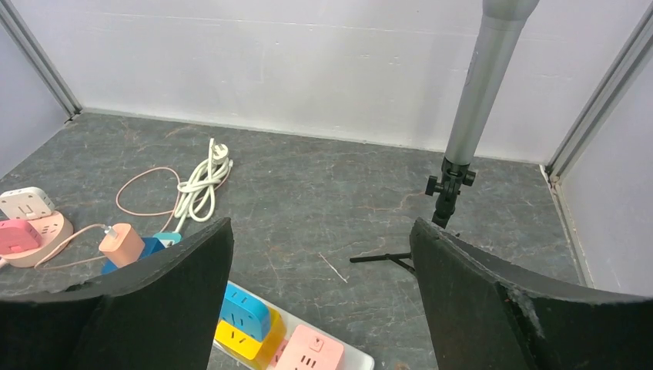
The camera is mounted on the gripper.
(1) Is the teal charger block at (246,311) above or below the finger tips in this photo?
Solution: below
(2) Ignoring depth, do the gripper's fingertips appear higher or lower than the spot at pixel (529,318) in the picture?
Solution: higher
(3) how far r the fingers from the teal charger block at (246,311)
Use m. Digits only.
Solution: 0.231
